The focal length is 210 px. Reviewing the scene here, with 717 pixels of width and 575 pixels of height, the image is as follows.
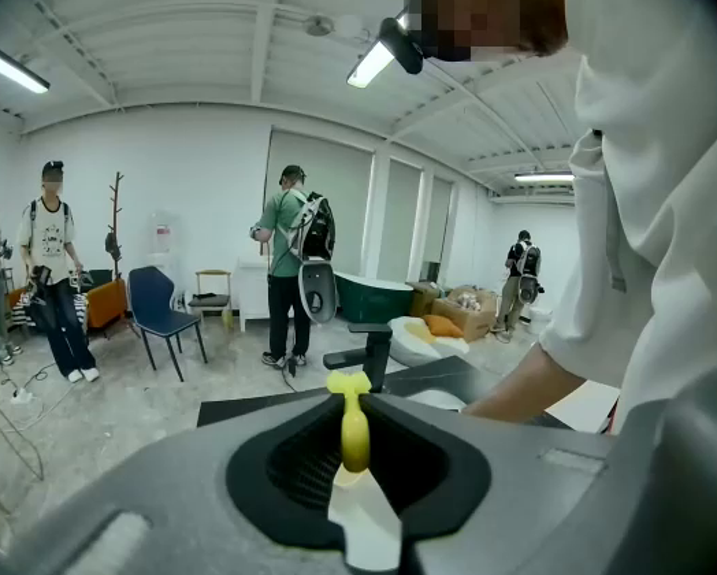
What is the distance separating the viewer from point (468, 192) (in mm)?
3877

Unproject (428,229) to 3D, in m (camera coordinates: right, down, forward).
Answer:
(1.376, -1.137, 3.870)

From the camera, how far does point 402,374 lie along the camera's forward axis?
0.61 meters

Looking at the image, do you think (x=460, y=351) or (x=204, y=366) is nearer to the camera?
(x=204, y=366)

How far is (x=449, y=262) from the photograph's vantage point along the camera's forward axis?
4071 millimetres

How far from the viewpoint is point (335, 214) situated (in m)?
3.02

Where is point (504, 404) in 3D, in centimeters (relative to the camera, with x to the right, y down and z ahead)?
(21.8, 17.1, 24.6)

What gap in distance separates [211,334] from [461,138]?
4371mm

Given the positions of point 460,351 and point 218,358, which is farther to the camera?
point 460,351

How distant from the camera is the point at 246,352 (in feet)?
5.88

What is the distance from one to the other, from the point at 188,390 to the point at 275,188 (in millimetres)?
2548

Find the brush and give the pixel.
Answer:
(352, 422)

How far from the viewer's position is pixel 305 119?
2.37 meters

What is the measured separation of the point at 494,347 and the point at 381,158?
129.11 inches

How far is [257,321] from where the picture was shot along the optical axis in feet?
8.10

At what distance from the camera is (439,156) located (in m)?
3.13

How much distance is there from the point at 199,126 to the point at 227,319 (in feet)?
8.09

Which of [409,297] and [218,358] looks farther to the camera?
[409,297]
